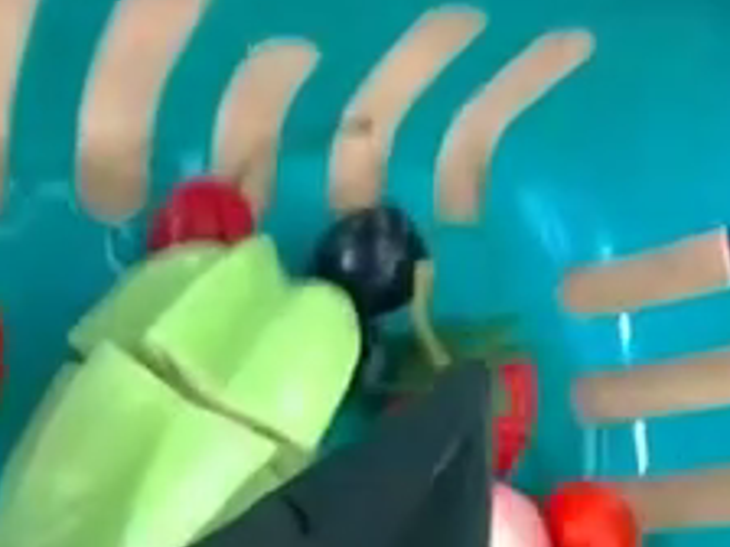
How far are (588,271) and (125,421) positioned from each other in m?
0.128

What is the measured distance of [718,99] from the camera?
0.702 feet

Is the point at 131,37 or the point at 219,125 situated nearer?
the point at 131,37

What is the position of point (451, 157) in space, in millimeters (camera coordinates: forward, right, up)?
(250, 21, 27)

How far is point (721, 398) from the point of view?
0.786 ft

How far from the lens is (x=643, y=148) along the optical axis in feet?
0.774

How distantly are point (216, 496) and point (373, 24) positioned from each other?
0.293 feet

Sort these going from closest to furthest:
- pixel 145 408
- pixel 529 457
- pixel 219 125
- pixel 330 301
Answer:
pixel 145 408 < pixel 330 301 < pixel 219 125 < pixel 529 457

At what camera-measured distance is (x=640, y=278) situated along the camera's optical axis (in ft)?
0.844

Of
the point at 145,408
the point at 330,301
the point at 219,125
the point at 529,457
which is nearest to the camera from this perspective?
the point at 145,408

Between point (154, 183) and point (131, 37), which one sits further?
point (154, 183)

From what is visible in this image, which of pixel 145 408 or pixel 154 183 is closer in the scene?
pixel 145 408

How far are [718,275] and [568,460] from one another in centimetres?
5.9

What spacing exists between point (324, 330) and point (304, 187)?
54 mm

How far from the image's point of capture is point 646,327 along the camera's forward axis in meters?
0.257

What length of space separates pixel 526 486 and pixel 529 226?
0.063 meters

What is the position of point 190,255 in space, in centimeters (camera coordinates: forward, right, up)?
(20.0, -3.0, 0.3)

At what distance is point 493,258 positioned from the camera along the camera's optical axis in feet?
0.855

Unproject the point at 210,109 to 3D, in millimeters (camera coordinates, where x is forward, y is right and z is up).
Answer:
(222, -30, 33)

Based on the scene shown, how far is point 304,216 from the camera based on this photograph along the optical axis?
242 mm

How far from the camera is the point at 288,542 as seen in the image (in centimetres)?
7.0

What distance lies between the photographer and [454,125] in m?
0.243

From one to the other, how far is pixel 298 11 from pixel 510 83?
0.055 metres
